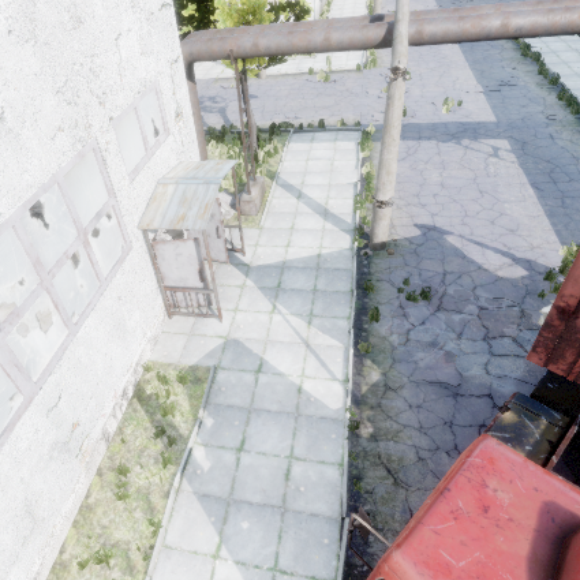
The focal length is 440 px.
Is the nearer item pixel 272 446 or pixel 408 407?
pixel 272 446

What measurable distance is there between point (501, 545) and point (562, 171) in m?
15.9

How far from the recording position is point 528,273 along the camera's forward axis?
40.9 feet

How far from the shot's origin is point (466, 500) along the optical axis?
417 centimetres

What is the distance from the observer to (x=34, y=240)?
572 inches

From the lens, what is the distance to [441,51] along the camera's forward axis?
2850 cm

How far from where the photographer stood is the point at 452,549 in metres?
3.86

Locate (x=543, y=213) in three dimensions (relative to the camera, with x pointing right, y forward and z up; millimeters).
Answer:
(7604, 14596, 2280)

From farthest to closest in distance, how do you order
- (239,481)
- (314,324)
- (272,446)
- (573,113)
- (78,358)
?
1. (573,113)
2. (314,324)
3. (272,446)
4. (239,481)
5. (78,358)

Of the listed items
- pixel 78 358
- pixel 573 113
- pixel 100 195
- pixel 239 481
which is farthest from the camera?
pixel 573 113

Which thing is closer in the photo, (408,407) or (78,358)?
(78,358)

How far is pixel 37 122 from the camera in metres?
6.18

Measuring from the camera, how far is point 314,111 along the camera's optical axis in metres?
22.5

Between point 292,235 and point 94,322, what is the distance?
25.4 feet

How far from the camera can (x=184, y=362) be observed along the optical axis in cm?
1033

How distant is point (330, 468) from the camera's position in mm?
8296

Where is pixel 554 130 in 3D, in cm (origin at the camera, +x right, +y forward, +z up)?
(1023, 1905, 622)

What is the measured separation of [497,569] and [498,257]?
10.6 m

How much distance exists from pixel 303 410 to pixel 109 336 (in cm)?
434

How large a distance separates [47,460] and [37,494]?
529 millimetres

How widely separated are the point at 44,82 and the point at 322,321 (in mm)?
7783

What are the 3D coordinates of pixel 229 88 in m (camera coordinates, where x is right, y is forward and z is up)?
(-3.68, 26.12, 11.88)

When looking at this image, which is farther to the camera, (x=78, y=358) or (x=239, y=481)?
(x=239, y=481)
